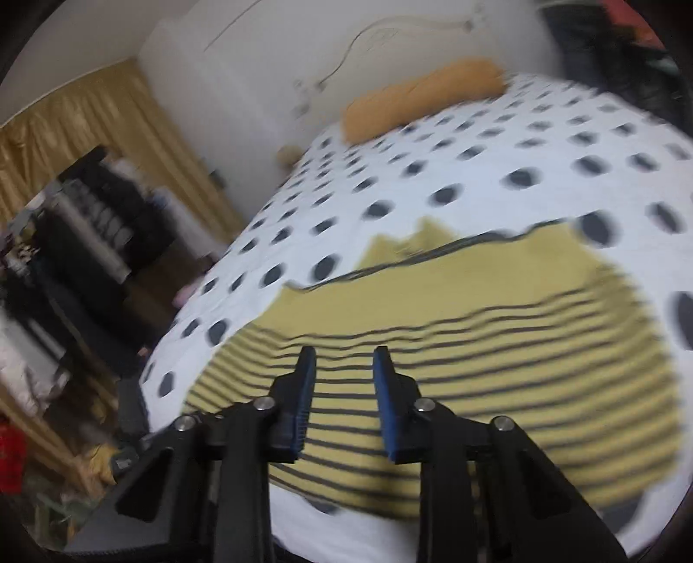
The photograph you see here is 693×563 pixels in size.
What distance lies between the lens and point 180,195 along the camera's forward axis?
1.640 meters

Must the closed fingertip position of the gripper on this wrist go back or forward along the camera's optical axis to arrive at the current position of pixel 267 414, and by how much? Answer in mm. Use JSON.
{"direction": "back", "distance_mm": 54}

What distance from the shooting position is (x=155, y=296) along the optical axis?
1.467 m

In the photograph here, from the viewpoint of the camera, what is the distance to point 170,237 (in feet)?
4.155

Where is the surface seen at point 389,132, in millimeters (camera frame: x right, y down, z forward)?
(215, -683, 1028)

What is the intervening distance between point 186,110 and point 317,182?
173.4 centimetres

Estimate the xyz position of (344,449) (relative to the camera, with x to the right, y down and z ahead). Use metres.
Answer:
(0.003, 0.140, 0.194)

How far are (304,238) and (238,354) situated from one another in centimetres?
32.5

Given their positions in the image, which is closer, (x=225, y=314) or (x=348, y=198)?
(x=225, y=314)

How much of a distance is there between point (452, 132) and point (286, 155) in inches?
62.32

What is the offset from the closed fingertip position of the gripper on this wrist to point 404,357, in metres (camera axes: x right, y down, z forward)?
(0.057, 0.030, 0.103)

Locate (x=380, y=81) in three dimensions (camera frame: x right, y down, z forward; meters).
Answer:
(0.271, -1.394, 1.404)

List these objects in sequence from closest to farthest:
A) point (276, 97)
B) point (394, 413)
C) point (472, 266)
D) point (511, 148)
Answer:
point (394, 413) < point (472, 266) < point (511, 148) < point (276, 97)

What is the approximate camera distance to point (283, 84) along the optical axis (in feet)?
5.163

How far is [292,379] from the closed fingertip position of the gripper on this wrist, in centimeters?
3.8

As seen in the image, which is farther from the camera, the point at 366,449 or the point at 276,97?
the point at 276,97

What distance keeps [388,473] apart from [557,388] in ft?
0.462

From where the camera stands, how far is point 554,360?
5.80 inches

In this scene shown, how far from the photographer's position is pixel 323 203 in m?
0.713

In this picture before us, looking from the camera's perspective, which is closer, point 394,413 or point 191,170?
point 394,413

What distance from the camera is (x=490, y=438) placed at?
6.2 centimetres

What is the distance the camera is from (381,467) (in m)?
0.168

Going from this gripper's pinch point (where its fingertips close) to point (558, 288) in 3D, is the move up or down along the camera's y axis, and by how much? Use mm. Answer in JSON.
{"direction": "up", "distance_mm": 34}

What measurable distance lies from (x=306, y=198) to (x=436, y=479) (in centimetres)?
87.5

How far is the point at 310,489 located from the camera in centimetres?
17.8

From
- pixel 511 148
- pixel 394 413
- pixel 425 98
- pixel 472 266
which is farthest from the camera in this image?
pixel 425 98

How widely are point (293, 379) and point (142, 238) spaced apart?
1.431 metres
